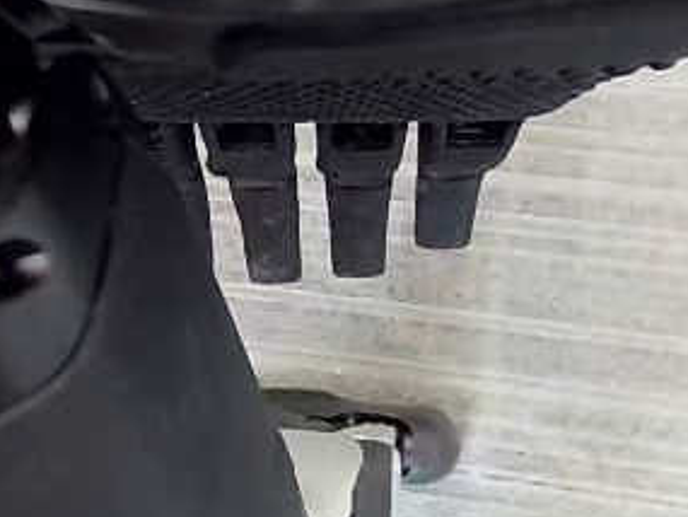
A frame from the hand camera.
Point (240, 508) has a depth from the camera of 8.4 cm.
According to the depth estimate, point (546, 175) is 58.5 cm from the camera.
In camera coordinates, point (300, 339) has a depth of 62.2 cm.
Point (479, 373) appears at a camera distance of 59.9 cm.
